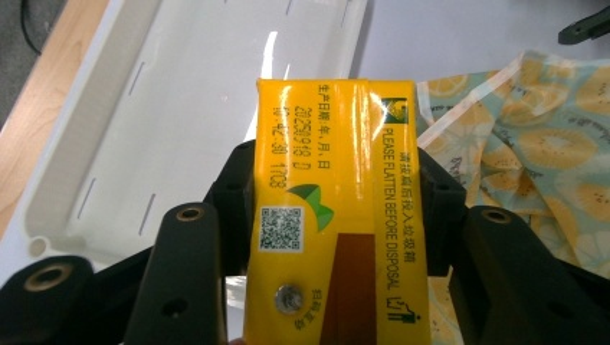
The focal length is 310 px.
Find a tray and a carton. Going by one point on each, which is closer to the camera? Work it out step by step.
Tray: pixel (179, 86), depth ≈ 28.5 cm
Carton: pixel (334, 209), depth ≈ 8.4 cm
Comparison: 8.4 < 28.5
Closer to the camera: carton
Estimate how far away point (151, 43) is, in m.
0.296
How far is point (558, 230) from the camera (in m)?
0.233
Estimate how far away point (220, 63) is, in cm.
29.1
